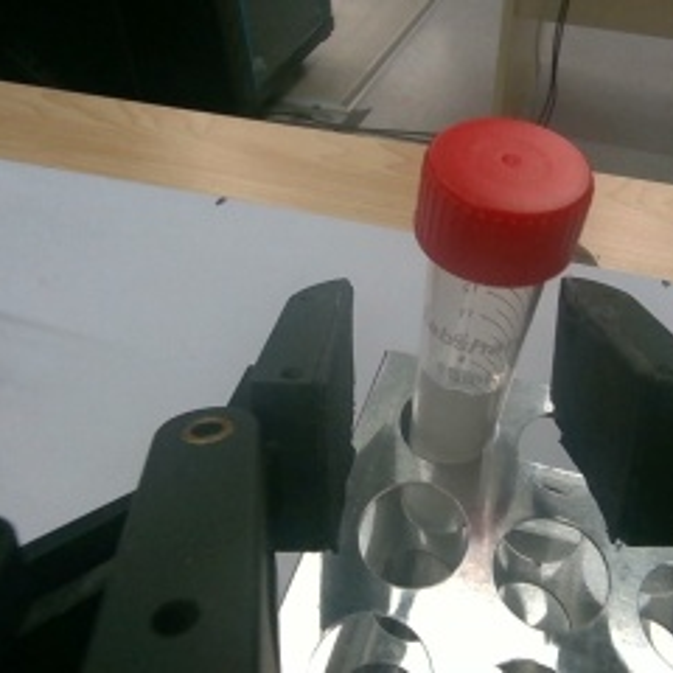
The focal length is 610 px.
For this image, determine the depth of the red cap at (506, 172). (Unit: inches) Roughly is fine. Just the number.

3

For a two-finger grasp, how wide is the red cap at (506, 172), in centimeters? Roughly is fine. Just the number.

2

